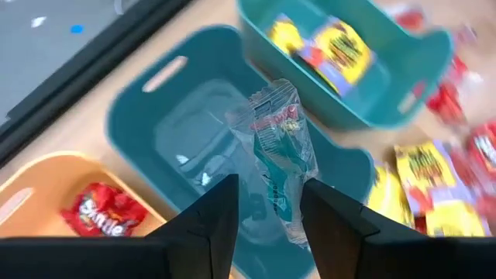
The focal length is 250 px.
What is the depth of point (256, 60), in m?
0.253
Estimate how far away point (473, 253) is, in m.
0.035
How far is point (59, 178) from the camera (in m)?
0.200
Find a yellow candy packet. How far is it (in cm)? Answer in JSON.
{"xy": [388, 202], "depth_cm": 27.2}
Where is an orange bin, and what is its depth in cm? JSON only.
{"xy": [42, 189], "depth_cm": 19.8}
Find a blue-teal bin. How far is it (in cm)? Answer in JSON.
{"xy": [380, 105], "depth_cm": 29.8}
